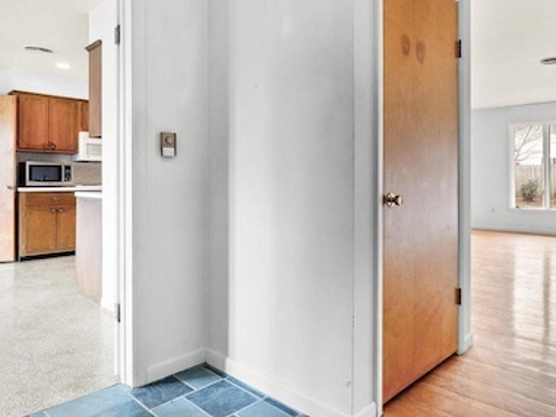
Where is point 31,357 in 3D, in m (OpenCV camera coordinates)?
(-1.43, 0.88, 2.76)

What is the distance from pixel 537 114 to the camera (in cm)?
694

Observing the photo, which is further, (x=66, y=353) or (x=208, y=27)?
(x=66, y=353)

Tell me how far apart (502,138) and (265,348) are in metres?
7.42

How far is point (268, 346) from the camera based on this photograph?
2.10 metres

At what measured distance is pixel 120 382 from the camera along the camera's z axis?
235 centimetres

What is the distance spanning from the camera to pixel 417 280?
2.03 metres

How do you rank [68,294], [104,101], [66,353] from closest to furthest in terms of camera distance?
[66,353]
[104,101]
[68,294]

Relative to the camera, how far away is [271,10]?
6.50 ft

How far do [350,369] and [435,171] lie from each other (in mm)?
1120

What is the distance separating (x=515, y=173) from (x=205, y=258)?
7341mm

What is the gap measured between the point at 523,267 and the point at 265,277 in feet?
12.8

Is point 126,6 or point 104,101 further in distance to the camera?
point 104,101

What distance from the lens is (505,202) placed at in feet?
24.9

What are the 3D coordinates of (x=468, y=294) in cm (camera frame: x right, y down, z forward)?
(123, 55, 244)

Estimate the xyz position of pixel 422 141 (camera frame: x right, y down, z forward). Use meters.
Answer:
(0.77, -0.36, 2.01)

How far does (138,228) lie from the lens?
7.34 ft

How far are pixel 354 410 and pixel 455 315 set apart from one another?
999mm

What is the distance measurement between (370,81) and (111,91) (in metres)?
2.39

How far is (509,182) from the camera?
24.6 feet

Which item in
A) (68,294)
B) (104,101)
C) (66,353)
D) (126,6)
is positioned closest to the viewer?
(126,6)

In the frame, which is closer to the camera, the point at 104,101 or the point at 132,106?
the point at 132,106

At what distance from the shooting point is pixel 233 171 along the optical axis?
227 centimetres
